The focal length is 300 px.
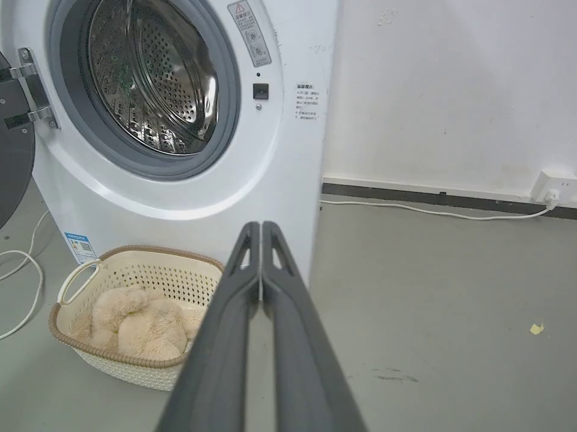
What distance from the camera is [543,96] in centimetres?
82.4

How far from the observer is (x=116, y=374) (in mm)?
497

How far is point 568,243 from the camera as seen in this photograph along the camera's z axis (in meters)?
0.910

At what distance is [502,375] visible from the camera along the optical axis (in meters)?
0.593

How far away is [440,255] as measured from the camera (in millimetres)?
864

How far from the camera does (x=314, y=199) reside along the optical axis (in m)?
0.484

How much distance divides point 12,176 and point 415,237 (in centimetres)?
98.2

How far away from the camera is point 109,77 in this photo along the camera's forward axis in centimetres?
51.7

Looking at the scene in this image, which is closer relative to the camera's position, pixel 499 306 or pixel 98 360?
pixel 98 360

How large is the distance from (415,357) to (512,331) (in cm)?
23.5

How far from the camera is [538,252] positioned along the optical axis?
0.878m

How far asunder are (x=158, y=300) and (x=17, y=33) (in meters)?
0.523

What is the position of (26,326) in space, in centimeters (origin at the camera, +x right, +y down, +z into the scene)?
(-59.9, 25.6, 60.1)

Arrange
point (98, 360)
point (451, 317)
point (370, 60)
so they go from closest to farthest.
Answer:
1. point (98, 360)
2. point (451, 317)
3. point (370, 60)

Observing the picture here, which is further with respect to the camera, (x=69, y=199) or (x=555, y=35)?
(x=555, y=35)

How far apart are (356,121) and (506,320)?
63.6cm

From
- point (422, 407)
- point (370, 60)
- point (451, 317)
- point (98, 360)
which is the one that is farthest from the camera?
point (370, 60)

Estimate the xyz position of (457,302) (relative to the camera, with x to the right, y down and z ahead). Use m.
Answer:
(0.390, 0.202, 0.732)

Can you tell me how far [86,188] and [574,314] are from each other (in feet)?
3.609

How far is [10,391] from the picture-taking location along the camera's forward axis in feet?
1.615

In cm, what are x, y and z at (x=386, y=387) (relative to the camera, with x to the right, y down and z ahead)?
(17.8, 31.7, 56.6)

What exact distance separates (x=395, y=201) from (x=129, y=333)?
0.894 m
